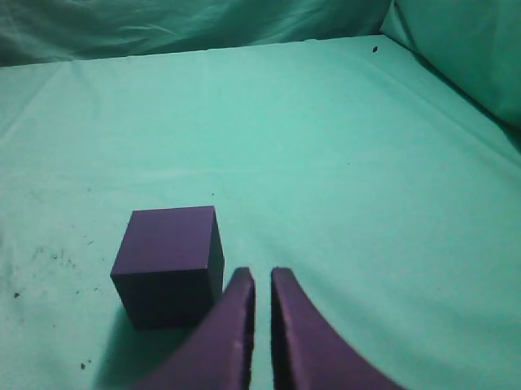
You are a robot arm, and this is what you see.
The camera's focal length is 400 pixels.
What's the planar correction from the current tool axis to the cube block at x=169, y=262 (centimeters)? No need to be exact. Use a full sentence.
To center the cube block at x=169, y=262 on the tool axis, the gripper moves 5 cm to the left and 7 cm down.
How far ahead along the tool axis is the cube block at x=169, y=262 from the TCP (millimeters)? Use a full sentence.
Counting only the direction the gripper points, the cube block at x=169, y=262 is ahead of the jaw tips by 93 mm.
